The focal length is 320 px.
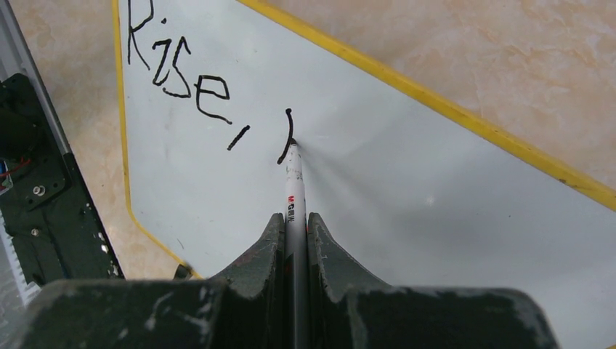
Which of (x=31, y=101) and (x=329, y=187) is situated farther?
(x=31, y=101)

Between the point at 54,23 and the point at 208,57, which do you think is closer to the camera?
the point at 208,57

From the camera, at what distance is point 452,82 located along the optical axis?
356mm

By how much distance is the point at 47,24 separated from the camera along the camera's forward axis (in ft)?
1.535

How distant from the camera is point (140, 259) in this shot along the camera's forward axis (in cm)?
38.1

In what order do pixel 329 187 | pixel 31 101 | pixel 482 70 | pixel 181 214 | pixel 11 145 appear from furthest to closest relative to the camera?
1. pixel 31 101
2. pixel 11 145
3. pixel 482 70
4. pixel 181 214
5. pixel 329 187

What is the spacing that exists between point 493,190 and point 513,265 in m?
0.045

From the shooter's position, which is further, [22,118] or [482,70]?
[22,118]

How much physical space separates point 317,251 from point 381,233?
9.5cm

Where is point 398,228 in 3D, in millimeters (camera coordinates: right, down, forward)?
(50, 29, 175)

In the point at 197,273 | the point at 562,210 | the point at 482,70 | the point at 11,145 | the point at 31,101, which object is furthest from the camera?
the point at 31,101

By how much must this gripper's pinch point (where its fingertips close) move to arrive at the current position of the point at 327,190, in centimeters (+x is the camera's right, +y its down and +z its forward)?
(1.5, -1.2, 3.8)

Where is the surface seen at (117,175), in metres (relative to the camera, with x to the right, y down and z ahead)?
(-0.249, -0.001, 0.406)

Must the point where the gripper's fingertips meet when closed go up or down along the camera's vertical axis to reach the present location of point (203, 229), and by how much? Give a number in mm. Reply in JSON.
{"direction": "down", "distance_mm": 27}

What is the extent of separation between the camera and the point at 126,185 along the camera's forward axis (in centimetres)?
31.8

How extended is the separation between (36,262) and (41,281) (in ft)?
0.083

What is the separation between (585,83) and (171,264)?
0.507 m

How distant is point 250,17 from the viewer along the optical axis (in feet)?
0.528

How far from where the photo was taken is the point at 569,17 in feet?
1.141

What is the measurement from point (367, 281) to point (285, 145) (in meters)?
0.125

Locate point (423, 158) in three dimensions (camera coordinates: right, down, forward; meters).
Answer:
(0.055, -0.008, 0.150)

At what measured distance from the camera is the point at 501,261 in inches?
6.15

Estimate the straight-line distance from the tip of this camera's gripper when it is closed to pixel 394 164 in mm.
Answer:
55

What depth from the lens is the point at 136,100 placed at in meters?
0.247

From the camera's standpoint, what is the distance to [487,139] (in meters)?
0.132

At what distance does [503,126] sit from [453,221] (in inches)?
9.48

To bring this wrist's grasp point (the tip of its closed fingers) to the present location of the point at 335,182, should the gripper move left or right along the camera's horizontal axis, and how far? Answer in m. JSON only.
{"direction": "right", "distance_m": 0.020}
